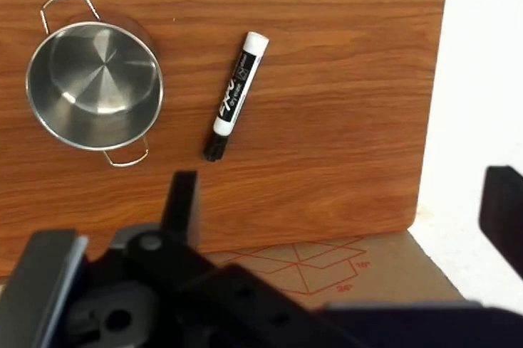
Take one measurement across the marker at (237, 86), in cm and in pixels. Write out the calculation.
Physical span ≈ 12.3 cm
Edge pixels: (208, 160), (259, 34)
Span in pixels = √((259 - 208)² + (160 - 34)²) = 136 px
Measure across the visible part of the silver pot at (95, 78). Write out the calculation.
Physical span ≈ 10.5 cm
Edge pixels: (81, 148), (108, 21)
Span in pixels = √((108 - 81)² + (148 - 21)²) = 130 px
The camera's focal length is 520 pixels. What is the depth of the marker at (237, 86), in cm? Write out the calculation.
Distance = focal length × physical span / span in pixels = 520 × 12.3 / 136 = 47.0 cm
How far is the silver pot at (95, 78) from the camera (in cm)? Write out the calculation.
Distance = focal length × physical span / span in pixels = 520 × 10.5 / 130 = 42.0 cm
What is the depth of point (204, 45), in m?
0.44
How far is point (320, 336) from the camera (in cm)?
7.7
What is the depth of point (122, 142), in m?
0.39
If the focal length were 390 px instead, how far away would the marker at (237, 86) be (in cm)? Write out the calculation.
Distance = focal length × physical span / span in pixels = 390 × 12.3 / 136 = 35.3 cm
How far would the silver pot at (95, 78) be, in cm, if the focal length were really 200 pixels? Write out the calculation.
Distance = focal length × physical span / span in pixels = 200 × 10.5 / 130 = 16.2 cm
